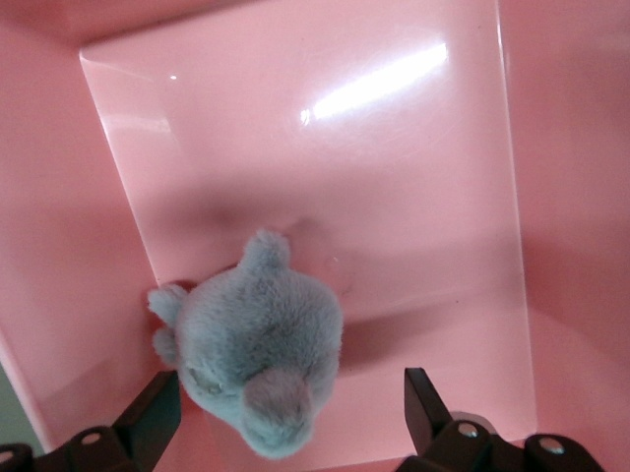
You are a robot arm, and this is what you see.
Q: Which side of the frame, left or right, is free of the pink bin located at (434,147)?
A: left
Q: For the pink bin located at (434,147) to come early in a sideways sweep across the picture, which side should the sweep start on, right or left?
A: right
